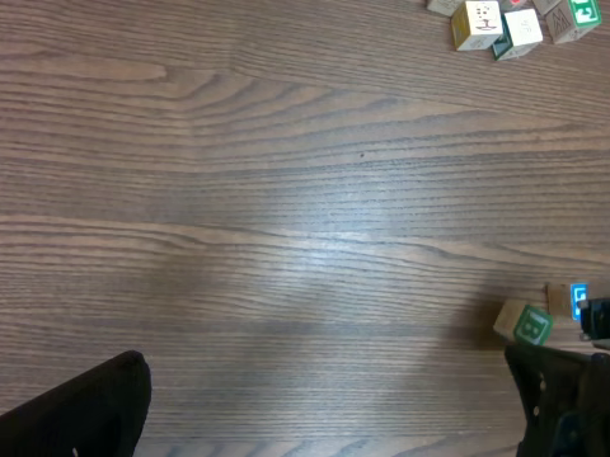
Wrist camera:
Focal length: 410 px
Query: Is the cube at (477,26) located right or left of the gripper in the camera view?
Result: Right
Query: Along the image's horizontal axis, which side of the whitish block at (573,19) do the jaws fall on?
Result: Left
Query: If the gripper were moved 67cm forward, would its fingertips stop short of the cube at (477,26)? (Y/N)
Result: N
